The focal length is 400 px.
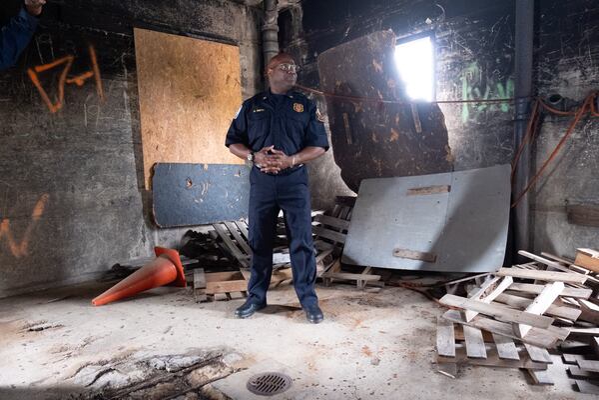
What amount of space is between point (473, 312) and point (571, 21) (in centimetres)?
276

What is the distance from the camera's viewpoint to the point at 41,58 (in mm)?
4293

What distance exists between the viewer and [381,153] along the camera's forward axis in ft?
15.9

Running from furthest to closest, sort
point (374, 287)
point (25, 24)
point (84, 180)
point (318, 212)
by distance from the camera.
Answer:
point (318, 212), point (84, 180), point (374, 287), point (25, 24)

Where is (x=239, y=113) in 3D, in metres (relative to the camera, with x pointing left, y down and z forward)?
(0.49, -0.69, 3.21)

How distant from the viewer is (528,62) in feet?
11.9

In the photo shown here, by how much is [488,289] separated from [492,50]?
2405mm

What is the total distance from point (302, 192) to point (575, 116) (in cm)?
255

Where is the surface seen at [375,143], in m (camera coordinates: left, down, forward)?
(-0.93, -0.69, 4.87)

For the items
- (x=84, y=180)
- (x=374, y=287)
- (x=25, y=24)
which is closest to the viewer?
(x=25, y=24)

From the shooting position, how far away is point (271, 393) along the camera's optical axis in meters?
2.08

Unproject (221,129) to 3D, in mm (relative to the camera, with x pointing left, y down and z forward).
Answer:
(1110, -997, 5660)

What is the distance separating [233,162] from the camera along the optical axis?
19.0 ft

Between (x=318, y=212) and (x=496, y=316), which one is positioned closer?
(x=496, y=316)

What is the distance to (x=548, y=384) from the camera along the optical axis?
6.72 ft

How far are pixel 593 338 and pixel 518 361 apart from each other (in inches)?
20.3

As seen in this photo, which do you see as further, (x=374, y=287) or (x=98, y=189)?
(x=98, y=189)

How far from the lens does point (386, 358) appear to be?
242 centimetres

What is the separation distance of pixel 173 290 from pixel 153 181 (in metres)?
1.62

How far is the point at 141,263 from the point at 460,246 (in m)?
3.62

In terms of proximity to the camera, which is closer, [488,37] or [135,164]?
[488,37]

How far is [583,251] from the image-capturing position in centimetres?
329

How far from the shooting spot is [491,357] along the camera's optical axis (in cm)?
231
